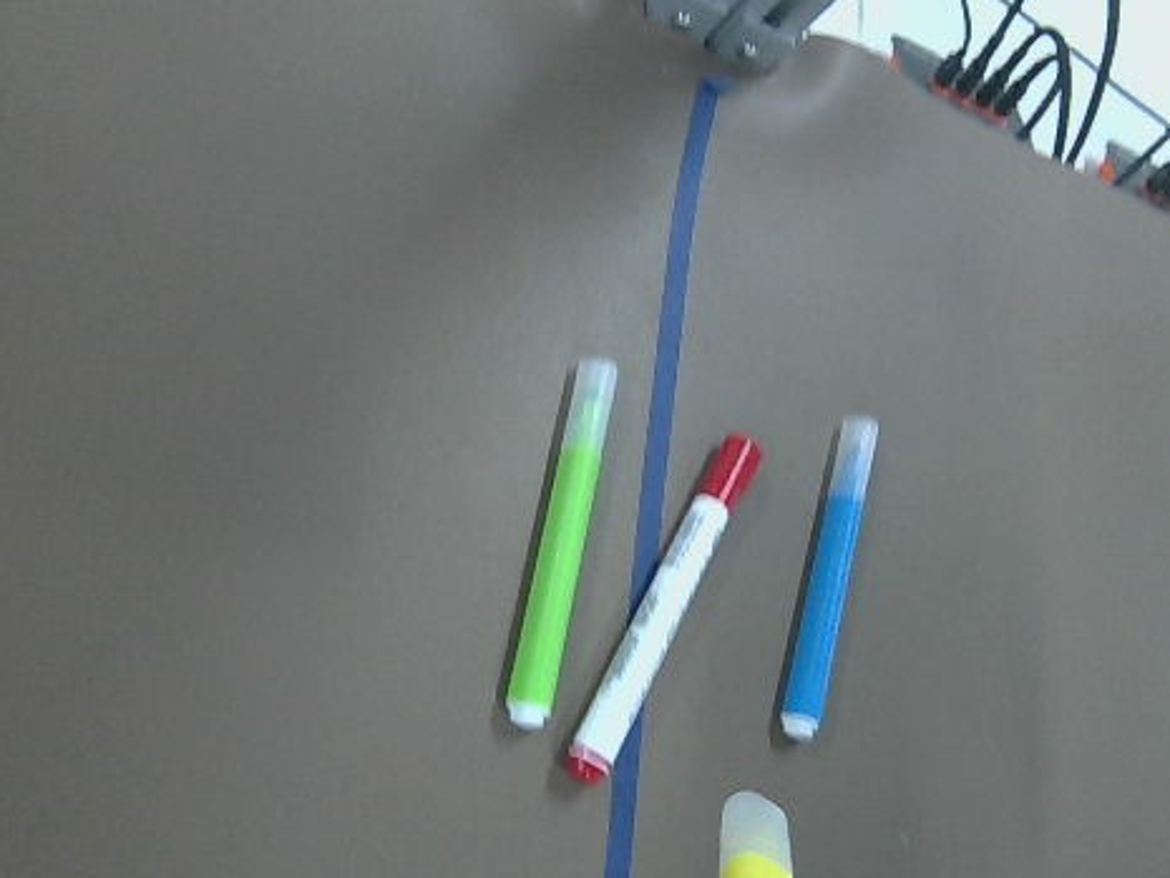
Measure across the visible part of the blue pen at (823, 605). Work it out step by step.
Physical span ≈ 13.8 cm
Edges: (797, 737), (861, 417)
Span in the image = √((861 − 797)² + (737 − 417)²) = 326 px
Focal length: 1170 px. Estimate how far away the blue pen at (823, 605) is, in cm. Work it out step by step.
Distance = focal length × physical span ÷ span in the image = 1170 × 13.8 ÷ 326 = 49.5 cm
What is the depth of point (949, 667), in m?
0.502
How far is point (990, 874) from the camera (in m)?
0.492
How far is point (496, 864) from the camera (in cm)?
39.2
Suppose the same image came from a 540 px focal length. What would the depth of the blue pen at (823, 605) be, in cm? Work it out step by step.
Distance = focal length × physical span ÷ span in the image = 540 × 13.8 ÷ 326 = 22.9 cm
